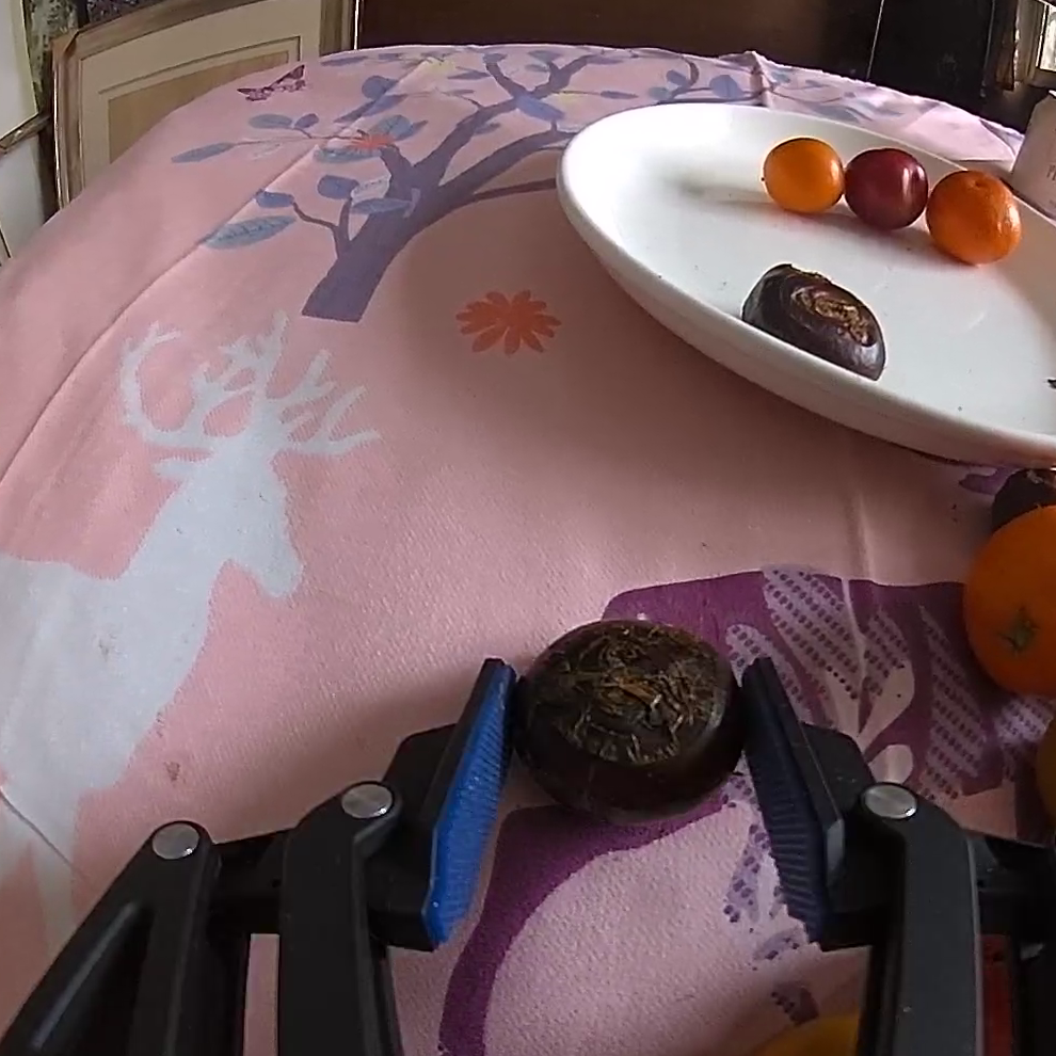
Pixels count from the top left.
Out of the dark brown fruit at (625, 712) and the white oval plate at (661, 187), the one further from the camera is the white oval plate.
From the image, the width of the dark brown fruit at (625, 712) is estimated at 39 millimeters.
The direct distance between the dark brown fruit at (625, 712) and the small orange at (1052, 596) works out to 91 millimeters.
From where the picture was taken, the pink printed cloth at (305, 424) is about 165 millimeters away.
